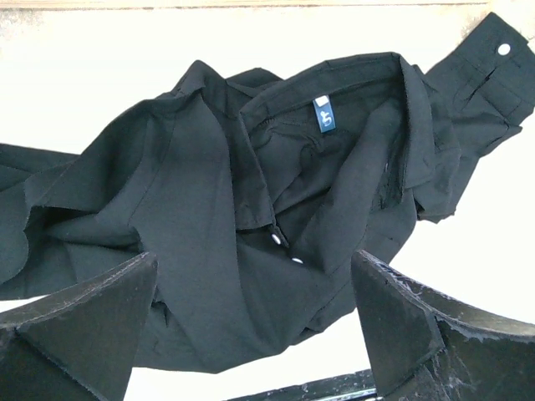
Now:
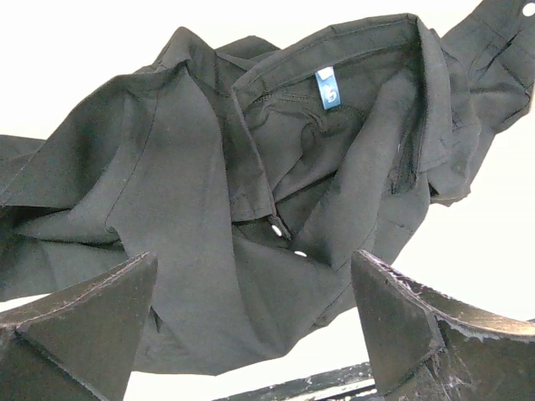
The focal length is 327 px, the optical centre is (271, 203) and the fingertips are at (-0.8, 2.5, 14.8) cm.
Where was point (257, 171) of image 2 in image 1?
[260, 185]
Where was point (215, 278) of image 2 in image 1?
[220, 276]
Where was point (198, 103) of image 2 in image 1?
[210, 124]
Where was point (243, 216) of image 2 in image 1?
[246, 225]
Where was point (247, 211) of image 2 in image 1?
[249, 221]
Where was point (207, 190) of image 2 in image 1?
[215, 199]
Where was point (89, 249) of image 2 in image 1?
[107, 251]
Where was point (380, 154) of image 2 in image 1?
[369, 172]
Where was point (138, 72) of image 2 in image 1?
[160, 97]
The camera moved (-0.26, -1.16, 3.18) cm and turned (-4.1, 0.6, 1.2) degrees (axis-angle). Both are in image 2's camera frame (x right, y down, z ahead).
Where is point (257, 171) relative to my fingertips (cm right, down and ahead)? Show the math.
Match in image 1: (260, 185)
Lens distortion: small
Without the rotation = (260, 185) rotated by (4.1, -0.6, -1.2) degrees = (256, 162)
Shift in y = 162 - 171 = -9 px, too small to triangulate
Depth by eye ~ 27.5 cm
Right of the camera = (x - centre x) * depth / focal length = (257 - 271) * 27.5 / 327 = -1.2 cm
Down from the camera = (y - centre y) * depth / focal length = (171 - 203) * 27.5 / 327 = -2.7 cm
From the fingertips = (right, down, depth) - fingertips = (-1.2, -2.7, 27.5) - (-0.8, 2.5, 14.8) = (-0.4, -5.2, 12.7) cm
Between the fingers? no
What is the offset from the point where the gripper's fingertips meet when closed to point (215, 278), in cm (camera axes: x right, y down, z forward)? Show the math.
Match in image 1: (220, 276)
Lens distortion: small
Without the rotation = (220, 276) rotated by (4.1, -0.6, -1.2) degrees = (218, 253)
Shift in y = 253 - 278 = -25 px
Pixels from centre = 253 - 203 = 50 px
Depth = (focal length * move down - pixels from centre * move ahead) / shift = (327 * (-1.16) - 50 * 3.18) / (-25) = (-379.32 - 159) / (-25) = -538.32 / (-25) = 21.5 cm
Right of the camera = (x - centre x) * depth / focal length = (215 - 271) * 21.5 / 327 = -3.7 cm
Down from the camera = (y - centre y) * depth / focal length = (278 - 203) * 21.5 / 327 = 4.9 cm
From the fingertips = (right, down, depth) - fingertips = (-3.7, 4.9, 21.5) - (-0.8, 2.5, 14.8) = (-2.9, 2.4, 6.7) cm
Between the fingers? no
